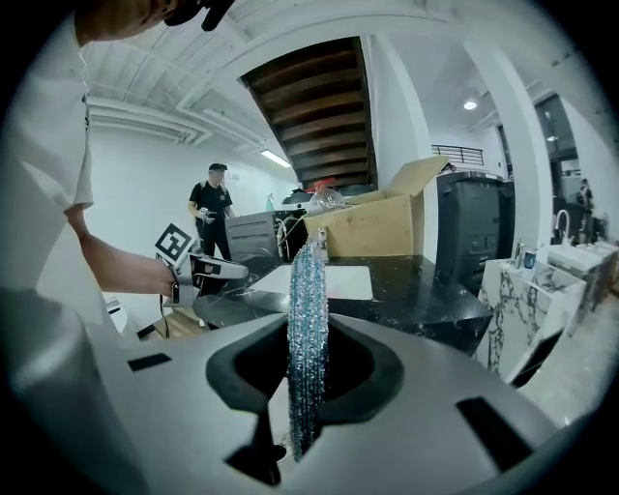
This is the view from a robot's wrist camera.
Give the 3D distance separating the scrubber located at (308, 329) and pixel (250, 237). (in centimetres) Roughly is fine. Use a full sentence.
The 3D distance between the scrubber located at (308, 329) and pixel (250, 237) comes to 111 cm.
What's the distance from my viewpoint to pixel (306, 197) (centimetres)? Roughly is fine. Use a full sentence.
Pixel (306, 197) has a depth from the camera of 166 cm.
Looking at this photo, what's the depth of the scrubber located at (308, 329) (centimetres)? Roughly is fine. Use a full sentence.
From the viewpoint of this photo, the scrubber located at (308, 329) is 8 cm away.
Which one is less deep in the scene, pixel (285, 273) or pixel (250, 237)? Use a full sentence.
Pixel (285, 273) and pixel (250, 237) differ in depth, and the closer of them is pixel (285, 273).
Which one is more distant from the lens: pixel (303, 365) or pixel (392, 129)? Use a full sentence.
Of pixel (303, 365) and pixel (392, 129), the one sitting further away is pixel (392, 129).
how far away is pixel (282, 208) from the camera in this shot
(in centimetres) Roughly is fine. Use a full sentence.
Pixel (282, 208) lies at roughly 174 cm from the camera.
